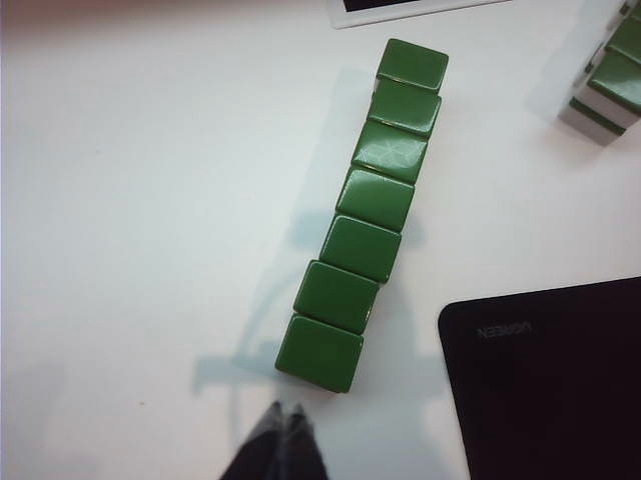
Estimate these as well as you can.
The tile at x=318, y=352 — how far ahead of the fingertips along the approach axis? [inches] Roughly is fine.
5 inches
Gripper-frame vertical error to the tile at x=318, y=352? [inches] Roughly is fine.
down 4 inches
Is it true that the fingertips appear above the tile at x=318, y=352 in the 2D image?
no
